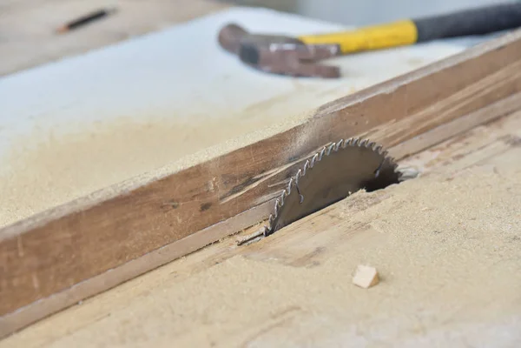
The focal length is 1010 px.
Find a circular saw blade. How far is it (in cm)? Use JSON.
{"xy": [333, 180], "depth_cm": 85.3}
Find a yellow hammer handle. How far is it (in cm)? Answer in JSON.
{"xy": [368, 36], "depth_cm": 112.4}
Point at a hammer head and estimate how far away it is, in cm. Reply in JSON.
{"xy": [279, 53], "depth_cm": 107.7}
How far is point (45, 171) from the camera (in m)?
0.917
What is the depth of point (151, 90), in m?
1.066
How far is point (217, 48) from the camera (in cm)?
115.9
